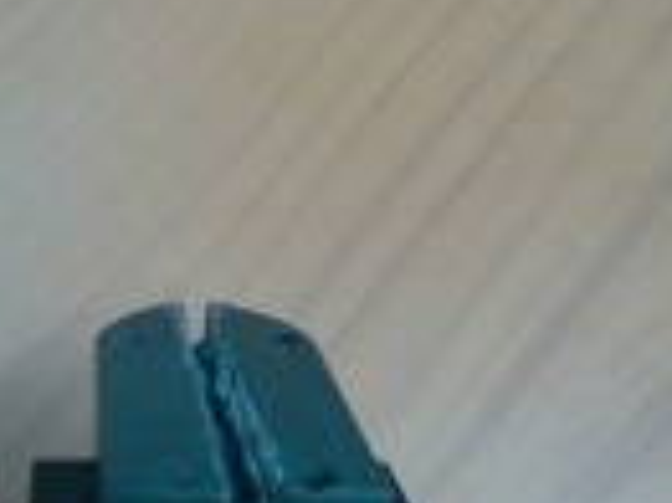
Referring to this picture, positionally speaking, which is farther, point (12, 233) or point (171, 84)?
point (171, 84)

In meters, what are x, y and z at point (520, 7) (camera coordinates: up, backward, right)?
(0.036, -0.179, 0.026)

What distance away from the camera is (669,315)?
0.16 meters

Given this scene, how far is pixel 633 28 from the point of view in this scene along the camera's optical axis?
0.19 metres

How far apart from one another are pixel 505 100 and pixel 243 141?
0.04 meters

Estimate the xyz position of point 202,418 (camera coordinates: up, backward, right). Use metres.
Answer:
(-0.013, -0.086, -0.010)

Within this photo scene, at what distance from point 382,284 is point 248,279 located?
0.02 metres

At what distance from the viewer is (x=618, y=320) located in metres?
0.15

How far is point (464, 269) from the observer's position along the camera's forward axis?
148 millimetres

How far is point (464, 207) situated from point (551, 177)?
1.6 centimetres

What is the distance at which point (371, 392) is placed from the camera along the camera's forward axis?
0.13 meters

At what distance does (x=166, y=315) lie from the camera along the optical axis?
0.10 metres

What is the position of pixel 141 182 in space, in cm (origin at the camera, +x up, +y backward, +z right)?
(0.9, -13.6, -2.4)

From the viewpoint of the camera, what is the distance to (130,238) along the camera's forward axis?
0.13 m

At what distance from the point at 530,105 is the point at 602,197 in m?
0.02

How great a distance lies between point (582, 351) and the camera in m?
0.15

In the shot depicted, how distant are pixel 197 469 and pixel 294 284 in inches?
2.34

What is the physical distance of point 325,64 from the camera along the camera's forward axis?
0.16 m

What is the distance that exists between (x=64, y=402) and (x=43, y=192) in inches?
1.08

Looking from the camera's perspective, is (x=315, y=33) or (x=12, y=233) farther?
(x=315, y=33)
